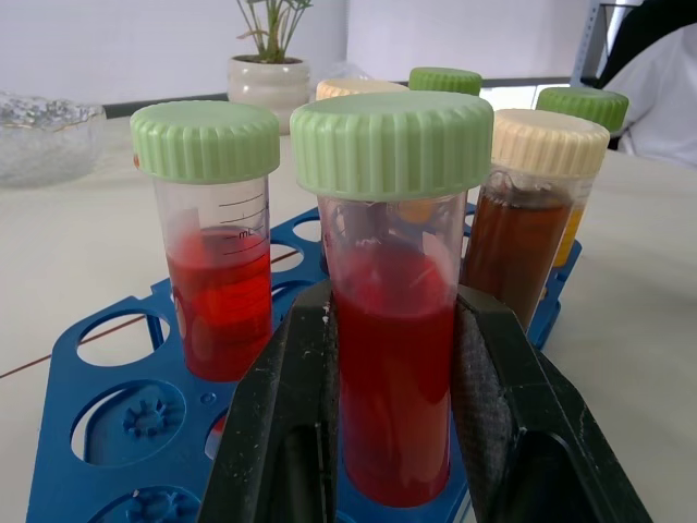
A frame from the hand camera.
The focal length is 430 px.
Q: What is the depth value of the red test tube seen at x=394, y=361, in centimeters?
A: Approx. 7.8cm
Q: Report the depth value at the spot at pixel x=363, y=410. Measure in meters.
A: Approx. 0.086m
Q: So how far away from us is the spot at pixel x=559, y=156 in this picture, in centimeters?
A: Approx. 11.9cm
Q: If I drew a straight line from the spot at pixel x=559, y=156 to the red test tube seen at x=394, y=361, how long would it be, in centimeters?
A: Approx. 8.0cm
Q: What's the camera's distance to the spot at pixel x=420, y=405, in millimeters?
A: Approx. 83mm
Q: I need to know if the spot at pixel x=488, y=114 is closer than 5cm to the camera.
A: No
